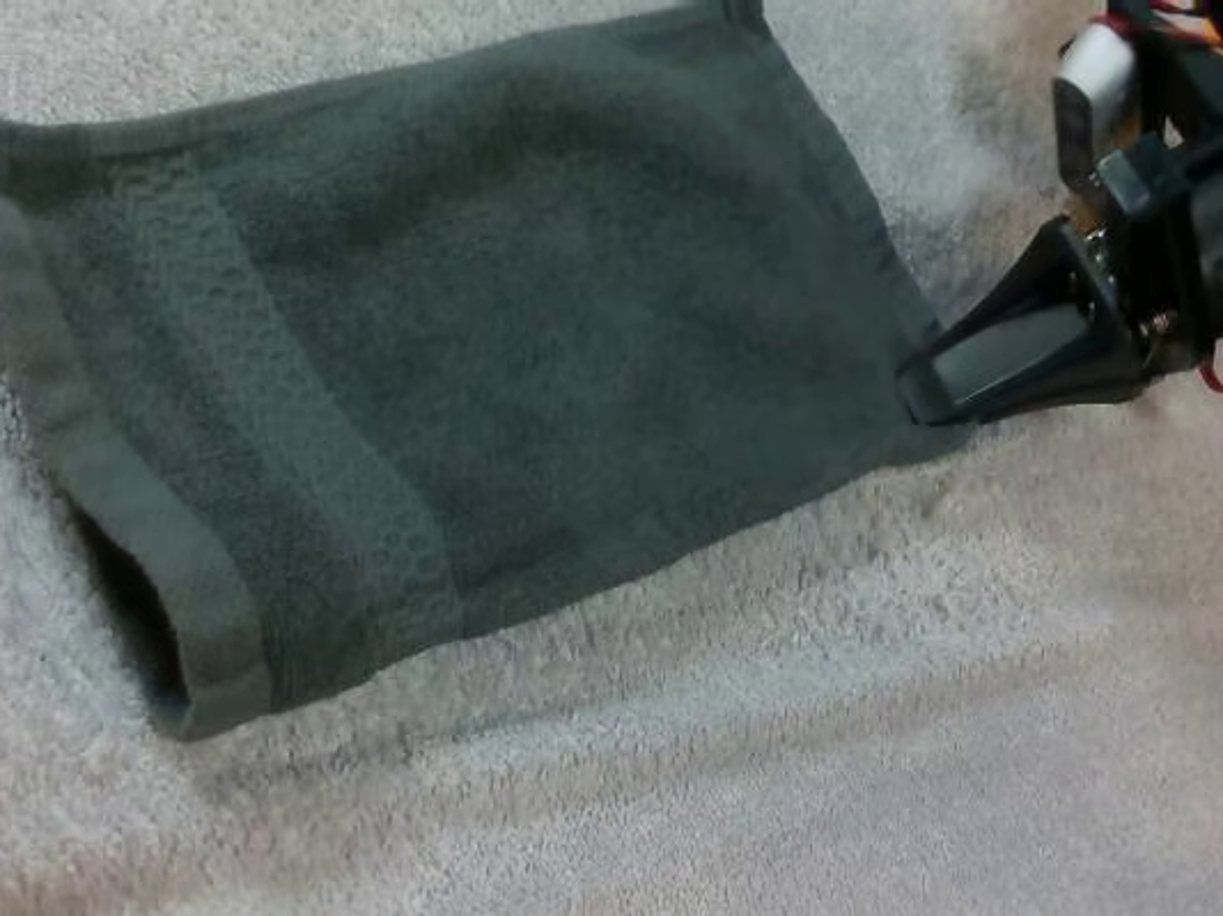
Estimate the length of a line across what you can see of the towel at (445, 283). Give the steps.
Real span ≈ 14.4 cm
Edges: (366, 75), (568, 603)
Span in pixels = sqrt((568 - 366)^2 + (603 - 75)^2) = 565 px
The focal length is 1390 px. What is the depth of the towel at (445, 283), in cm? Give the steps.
Depth = focal length * real span / span in pixels = 1390 * 14.4 / 565 = 35.4 cm
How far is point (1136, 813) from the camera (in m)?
0.467
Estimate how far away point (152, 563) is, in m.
0.291
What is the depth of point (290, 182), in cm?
33.7
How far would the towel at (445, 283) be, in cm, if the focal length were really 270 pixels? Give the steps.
Depth = focal length * real span / span in pixels = 270 * 14.4 / 565 = 6.9 cm
